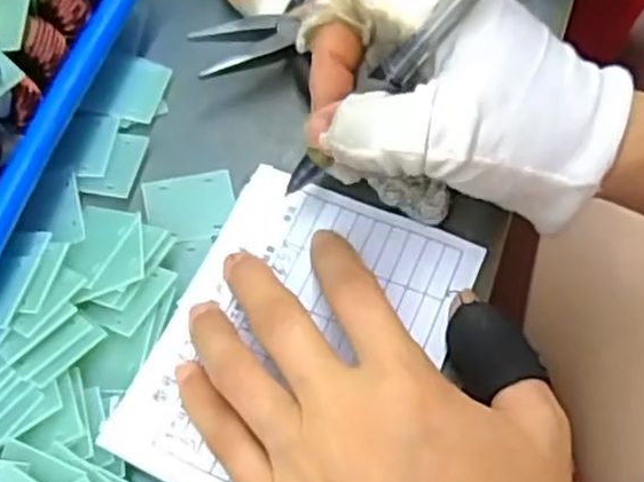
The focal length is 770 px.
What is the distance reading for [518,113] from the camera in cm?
24.7

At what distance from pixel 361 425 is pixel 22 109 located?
0.18 m

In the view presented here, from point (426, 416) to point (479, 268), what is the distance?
8.7cm

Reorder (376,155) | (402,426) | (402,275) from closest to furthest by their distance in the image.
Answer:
1. (402,426)
2. (376,155)
3. (402,275)

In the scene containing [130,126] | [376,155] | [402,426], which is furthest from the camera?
[130,126]

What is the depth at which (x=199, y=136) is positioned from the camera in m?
0.33

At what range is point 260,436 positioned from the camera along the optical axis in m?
0.23

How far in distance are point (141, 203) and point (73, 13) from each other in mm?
81

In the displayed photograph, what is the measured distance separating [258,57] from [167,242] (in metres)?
0.09

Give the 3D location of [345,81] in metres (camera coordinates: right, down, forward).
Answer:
(0.008, -0.052, 0.267)

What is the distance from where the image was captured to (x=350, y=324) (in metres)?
0.24

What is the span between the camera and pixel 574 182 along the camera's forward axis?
0.841 feet

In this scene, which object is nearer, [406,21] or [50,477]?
[50,477]

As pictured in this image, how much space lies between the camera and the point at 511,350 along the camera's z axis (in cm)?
24.8

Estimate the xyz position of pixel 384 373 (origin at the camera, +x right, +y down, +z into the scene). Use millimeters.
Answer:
(18, 39, 224)

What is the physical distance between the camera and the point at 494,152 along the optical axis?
24.8 centimetres

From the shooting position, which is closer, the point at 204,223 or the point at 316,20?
the point at 316,20

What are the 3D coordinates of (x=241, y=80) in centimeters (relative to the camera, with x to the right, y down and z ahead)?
(-3.4, -6.6, 33.4)

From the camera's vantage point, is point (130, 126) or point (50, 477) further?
point (130, 126)

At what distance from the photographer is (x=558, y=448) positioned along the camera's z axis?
227 millimetres

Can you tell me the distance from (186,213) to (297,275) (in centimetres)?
5.2

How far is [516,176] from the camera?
0.833 feet

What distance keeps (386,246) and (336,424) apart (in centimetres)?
9.1
